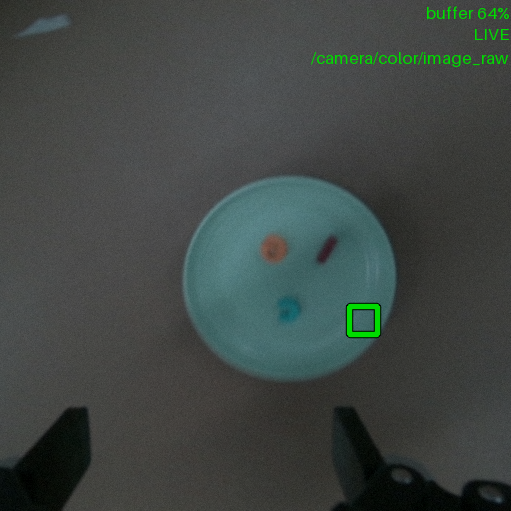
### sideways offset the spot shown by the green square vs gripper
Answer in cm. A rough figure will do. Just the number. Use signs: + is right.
+13

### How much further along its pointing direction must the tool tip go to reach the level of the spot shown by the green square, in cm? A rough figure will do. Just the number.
23

